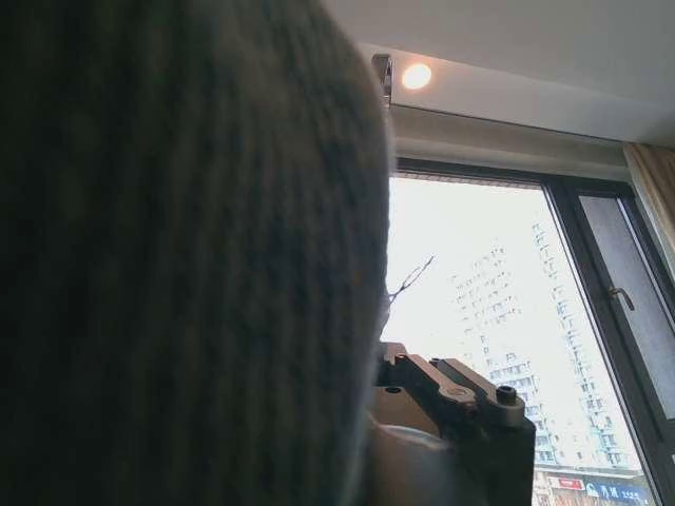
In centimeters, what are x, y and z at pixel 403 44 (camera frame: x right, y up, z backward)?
(21.2, 62.6, -120.9)

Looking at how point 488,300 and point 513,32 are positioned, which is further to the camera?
point 488,300

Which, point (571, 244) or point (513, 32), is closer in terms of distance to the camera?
point (513, 32)

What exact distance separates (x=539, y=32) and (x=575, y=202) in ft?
3.33

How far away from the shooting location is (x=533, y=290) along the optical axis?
5.713ft

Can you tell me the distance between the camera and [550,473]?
1.46 metres

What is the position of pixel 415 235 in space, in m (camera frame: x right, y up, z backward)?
(0.341, 0.084, -1.690)

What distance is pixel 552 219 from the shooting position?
75.67 inches

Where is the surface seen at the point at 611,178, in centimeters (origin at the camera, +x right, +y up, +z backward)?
(141.7, 39.3, -206.4)

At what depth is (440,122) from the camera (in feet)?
5.64

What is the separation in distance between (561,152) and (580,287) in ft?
2.06

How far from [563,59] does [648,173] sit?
855mm

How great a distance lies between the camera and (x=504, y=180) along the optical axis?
189.9 centimetres

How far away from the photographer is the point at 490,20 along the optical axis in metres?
1.15

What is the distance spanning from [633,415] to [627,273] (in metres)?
0.65

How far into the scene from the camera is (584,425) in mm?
1562

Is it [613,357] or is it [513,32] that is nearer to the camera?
[513,32]

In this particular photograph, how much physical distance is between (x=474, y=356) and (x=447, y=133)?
0.92m

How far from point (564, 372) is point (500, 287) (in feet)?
1.36

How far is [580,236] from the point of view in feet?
6.14

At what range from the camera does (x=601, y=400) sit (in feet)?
5.31
